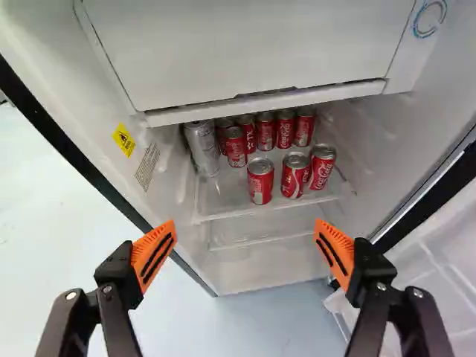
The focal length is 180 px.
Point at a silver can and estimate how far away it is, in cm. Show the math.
Position in the image: (201, 145)
Opposite edges: (191, 151), (217, 146)
Apparent size = sqrt((217 - 191)^2 + (151 - 146)^2) = 26 px
Physical size ≈ 6.5 cm
Distance from the camera = focal length * physical size / apparent size = 180 * 6.5 / 26 = 45.0 cm
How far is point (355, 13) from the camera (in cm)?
18.0
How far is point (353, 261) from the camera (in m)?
0.119
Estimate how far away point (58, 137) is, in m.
0.146
